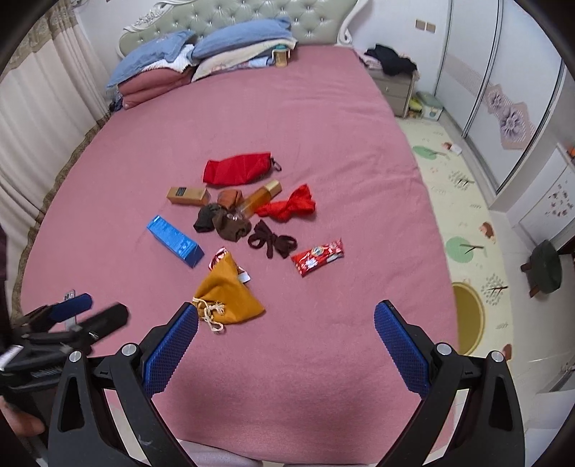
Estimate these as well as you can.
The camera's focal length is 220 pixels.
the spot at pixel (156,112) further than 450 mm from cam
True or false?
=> True.
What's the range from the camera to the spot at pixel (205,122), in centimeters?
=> About 75.0 cm from the camera.
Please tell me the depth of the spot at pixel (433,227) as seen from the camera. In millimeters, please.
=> About 450 mm from the camera.
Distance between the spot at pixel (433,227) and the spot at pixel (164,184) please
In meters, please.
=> I get 0.769 m.
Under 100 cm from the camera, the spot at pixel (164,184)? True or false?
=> True.
